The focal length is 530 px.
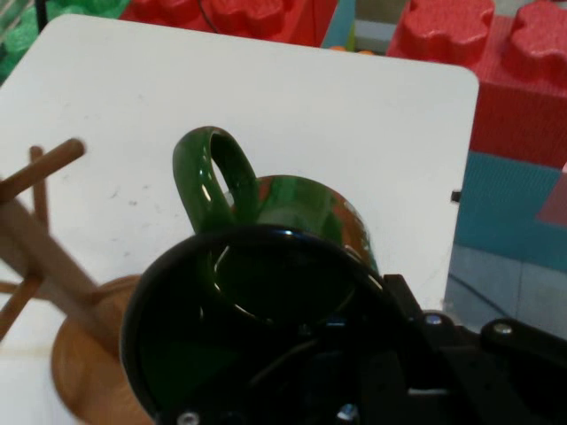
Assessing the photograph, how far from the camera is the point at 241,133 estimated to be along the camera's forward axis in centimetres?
63.4

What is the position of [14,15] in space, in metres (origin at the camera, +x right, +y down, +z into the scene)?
(-0.431, -0.317, 0.866)

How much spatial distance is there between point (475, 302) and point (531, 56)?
50.0cm

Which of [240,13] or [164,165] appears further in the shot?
[240,13]

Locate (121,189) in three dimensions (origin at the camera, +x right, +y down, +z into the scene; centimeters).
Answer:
(-18.2, -2.7, 60.7)

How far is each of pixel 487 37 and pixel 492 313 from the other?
1.688ft

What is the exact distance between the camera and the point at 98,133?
65.6cm

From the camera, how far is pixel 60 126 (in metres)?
0.668

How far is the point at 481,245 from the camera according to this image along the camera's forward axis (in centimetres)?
108.4

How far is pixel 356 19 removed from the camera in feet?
4.747

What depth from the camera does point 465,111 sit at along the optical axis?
61.8cm

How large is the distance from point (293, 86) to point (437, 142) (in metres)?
0.189

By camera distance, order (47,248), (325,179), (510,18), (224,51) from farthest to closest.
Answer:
1. (510,18)
2. (224,51)
3. (325,179)
4. (47,248)

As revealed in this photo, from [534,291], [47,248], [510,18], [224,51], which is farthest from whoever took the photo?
[534,291]

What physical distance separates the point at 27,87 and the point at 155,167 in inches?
9.43

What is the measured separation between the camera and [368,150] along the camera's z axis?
1.974ft

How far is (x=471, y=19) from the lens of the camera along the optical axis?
0.761 metres

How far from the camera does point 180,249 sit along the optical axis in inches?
5.66

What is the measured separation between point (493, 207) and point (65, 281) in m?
0.809

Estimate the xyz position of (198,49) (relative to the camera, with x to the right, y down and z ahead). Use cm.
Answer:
(-11.3, -21.9, 71.8)

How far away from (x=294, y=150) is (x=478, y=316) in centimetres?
60.5

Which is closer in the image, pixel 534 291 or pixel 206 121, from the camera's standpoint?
pixel 206 121

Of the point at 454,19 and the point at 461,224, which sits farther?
the point at 461,224
